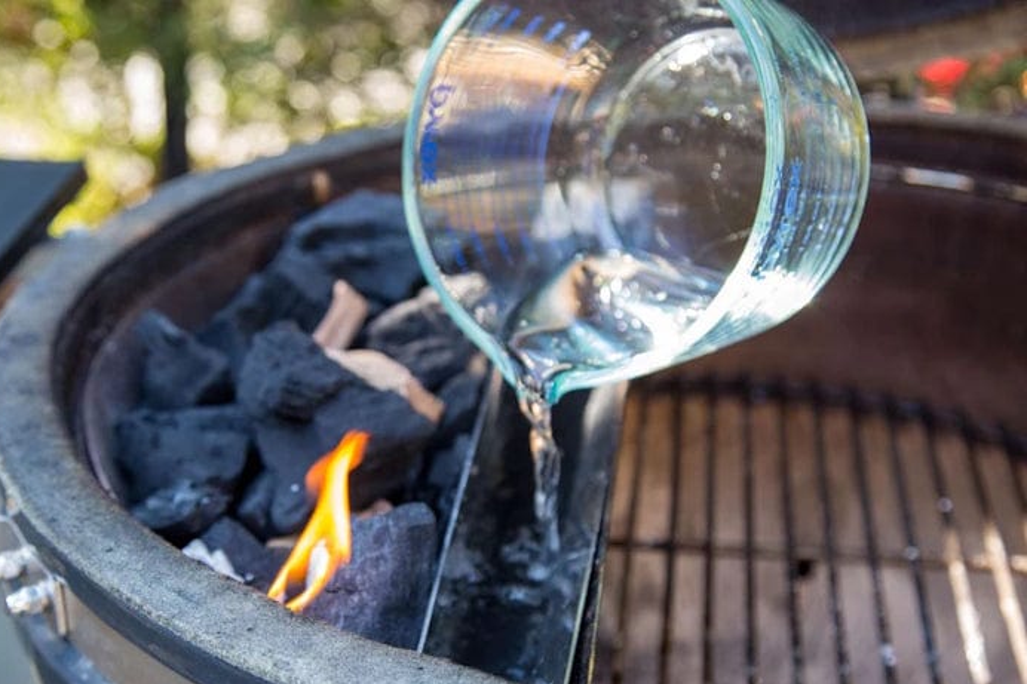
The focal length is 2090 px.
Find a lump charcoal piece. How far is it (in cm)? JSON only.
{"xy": [327, 433], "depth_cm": 93.5}
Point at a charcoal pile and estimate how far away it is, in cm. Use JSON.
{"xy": [302, 410], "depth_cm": 94.4}
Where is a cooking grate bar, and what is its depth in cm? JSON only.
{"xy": [751, 546], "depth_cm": 114.3}
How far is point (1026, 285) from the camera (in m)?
1.188
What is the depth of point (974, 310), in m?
1.212
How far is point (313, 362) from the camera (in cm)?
95.1
